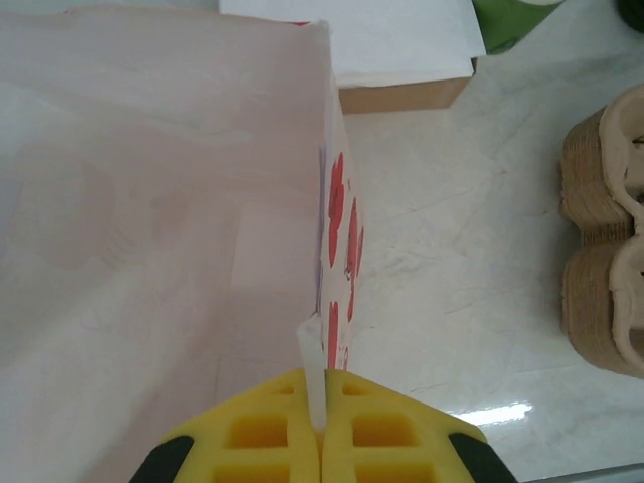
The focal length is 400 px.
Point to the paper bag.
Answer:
(151, 201)

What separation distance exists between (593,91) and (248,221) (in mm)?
363

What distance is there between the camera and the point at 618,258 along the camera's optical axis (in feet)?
0.890

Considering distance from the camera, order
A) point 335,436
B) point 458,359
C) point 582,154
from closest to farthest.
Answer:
point 335,436 → point 582,154 → point 458,359

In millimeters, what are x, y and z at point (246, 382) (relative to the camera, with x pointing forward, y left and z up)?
(340, 61, -121)

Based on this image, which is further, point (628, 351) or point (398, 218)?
point (398, 218)

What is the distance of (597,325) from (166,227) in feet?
1.126

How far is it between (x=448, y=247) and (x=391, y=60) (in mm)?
170

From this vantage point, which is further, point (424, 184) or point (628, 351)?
point (424, 184)

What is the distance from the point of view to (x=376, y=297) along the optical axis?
36.0 cm

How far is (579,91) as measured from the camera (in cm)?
38.8

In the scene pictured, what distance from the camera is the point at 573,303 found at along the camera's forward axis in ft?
1.020

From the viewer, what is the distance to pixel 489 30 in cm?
33.9

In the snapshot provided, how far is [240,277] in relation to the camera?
0.352 meters

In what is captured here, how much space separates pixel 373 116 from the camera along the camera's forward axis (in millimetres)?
379

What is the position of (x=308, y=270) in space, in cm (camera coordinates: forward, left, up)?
(35.2, 0.7, -2.4)

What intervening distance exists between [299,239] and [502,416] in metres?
0.241

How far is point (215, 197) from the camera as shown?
0.351 meters
